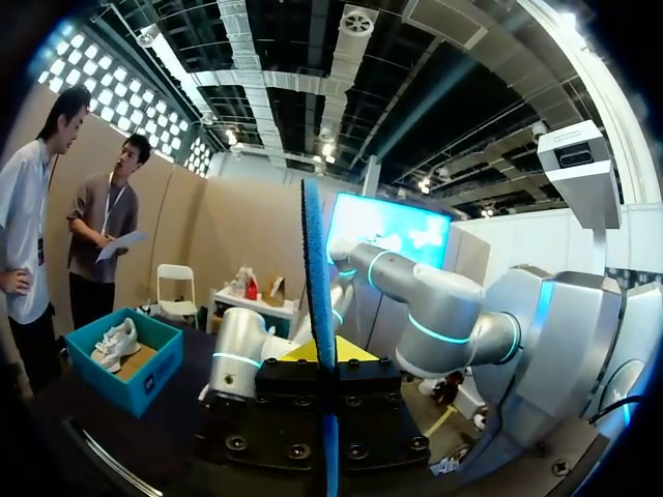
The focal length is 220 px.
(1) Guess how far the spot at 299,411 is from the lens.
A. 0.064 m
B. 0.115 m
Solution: A
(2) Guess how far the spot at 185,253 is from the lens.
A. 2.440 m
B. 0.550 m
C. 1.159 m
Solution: A
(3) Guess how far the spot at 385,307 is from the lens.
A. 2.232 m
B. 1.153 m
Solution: A
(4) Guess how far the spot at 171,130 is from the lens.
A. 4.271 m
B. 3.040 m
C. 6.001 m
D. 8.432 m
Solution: A
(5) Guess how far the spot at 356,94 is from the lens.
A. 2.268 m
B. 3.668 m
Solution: B
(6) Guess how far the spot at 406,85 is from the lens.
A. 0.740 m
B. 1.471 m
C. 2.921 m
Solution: C
